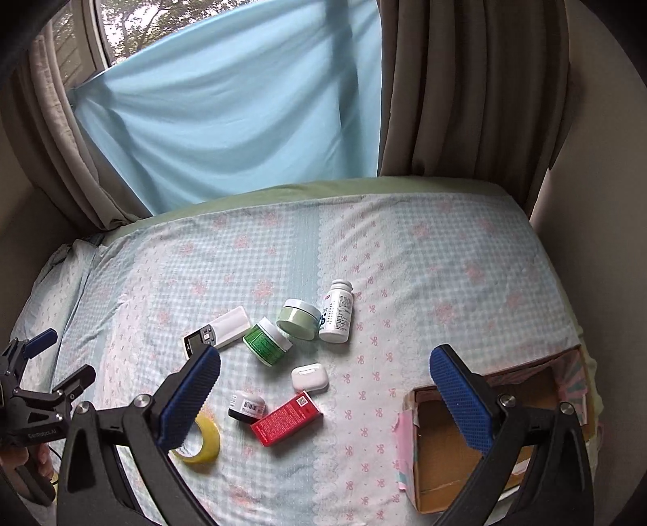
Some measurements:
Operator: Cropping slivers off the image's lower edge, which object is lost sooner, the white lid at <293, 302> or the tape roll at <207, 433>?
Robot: the tape roll
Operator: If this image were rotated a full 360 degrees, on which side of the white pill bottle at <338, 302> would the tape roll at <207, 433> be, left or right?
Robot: left
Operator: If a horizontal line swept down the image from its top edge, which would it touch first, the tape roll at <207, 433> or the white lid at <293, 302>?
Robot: the white lid
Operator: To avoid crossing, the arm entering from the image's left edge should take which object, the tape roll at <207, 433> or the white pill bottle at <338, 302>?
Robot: the tape roll
